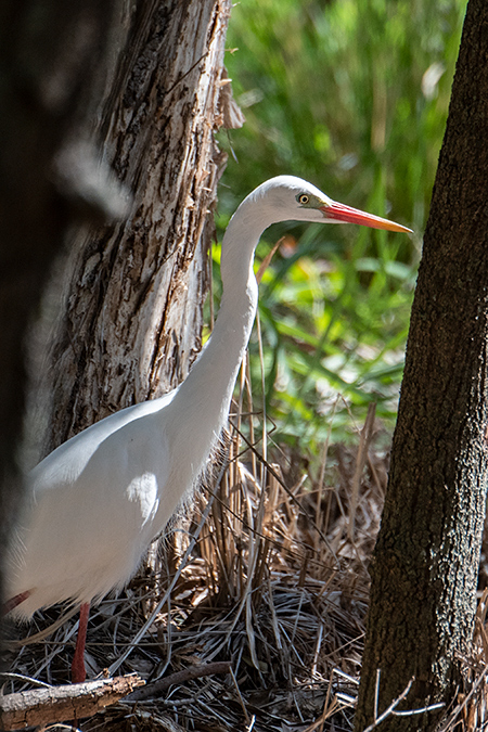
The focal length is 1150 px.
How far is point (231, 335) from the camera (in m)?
0.890
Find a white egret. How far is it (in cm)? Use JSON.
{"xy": [151, 440], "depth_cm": 89.8}
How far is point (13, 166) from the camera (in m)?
0.458
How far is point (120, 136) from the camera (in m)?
0.936
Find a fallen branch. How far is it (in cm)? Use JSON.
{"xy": [180, 679], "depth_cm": 89.9}
